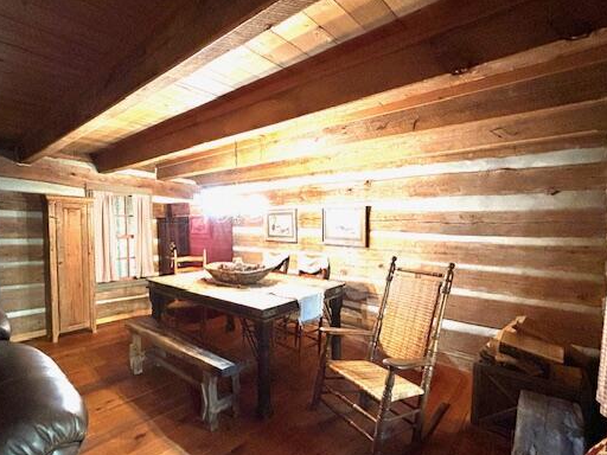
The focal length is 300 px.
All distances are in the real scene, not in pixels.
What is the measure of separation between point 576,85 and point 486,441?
2.32 meters

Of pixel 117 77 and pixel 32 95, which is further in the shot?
pixel 32 95

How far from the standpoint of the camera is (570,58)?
62.0 inches

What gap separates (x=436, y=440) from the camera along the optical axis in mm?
1971

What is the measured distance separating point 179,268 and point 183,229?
0.71 meters

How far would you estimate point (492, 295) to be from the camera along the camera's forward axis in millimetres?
2870

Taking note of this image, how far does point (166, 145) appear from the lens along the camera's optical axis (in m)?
2.94

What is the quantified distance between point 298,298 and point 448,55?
1.93 meters

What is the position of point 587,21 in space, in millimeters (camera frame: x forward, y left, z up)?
(1068, -992, 713)

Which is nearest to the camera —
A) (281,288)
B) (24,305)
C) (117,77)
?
(117,77)

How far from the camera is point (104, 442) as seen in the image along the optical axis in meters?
1.95

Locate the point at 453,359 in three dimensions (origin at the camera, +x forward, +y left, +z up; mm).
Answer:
(3058, -1590, -1409)

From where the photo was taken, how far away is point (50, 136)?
2.63 metres

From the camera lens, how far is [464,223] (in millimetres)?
3030

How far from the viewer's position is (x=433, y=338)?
6.69ft

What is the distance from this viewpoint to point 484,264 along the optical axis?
2.92 m

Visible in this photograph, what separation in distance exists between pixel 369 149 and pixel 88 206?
143 inches

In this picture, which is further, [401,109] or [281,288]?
[281,288]

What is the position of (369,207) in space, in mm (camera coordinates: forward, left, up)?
(3694, -818, 227)

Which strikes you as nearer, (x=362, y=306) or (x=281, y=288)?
(x=281, y=288)

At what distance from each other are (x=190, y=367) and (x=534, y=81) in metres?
3.43

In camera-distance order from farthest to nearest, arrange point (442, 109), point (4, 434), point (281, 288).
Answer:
point (281, 288)
point (442, 109)
point (4, 434)

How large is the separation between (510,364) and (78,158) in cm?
520
